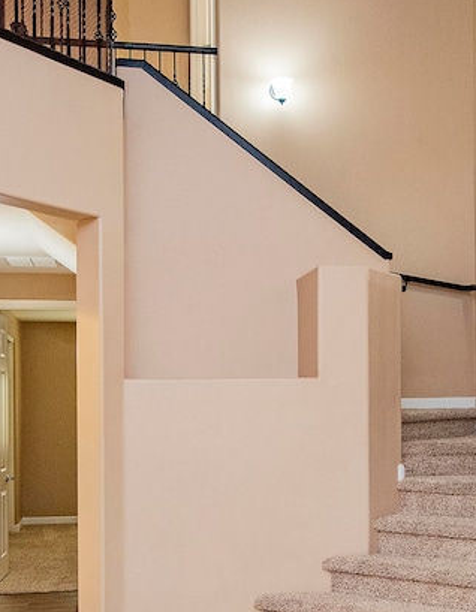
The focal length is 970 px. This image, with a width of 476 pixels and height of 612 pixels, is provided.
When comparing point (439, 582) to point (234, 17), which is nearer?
point (439, 582)

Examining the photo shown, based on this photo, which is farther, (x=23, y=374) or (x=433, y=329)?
(x=23, y=374)

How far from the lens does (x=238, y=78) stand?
6.84m

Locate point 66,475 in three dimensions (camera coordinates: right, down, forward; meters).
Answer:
(-2.22, 2.19, 12.57)

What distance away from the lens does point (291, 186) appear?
18.2 feet

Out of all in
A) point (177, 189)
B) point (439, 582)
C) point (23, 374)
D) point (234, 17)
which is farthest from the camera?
point (23, 374)

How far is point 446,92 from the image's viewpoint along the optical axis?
7.03 m

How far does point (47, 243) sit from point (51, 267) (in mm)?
2014

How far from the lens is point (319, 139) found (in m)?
6.93

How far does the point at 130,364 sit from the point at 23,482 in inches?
306

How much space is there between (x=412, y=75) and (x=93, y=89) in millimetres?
3114

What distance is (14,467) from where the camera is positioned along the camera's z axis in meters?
11.9

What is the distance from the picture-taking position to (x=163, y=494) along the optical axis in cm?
468

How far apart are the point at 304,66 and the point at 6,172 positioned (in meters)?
3.38

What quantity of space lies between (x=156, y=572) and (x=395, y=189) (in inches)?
138

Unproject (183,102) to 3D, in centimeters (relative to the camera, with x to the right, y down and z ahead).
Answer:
(-30, -112, 528)

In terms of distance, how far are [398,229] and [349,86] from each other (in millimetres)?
1098

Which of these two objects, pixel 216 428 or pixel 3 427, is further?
pixel 3 427

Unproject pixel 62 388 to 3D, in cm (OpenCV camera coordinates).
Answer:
(-229, 107, 1260)

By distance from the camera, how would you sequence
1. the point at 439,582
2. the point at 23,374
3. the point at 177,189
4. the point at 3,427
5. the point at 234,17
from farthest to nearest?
the point at 23,374, the point at 3,427, the point at 234,17, the point at 177,189, the point at 439,582

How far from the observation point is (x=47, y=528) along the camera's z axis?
11947mm

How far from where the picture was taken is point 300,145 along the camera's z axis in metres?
6.92

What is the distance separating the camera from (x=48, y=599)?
746cm
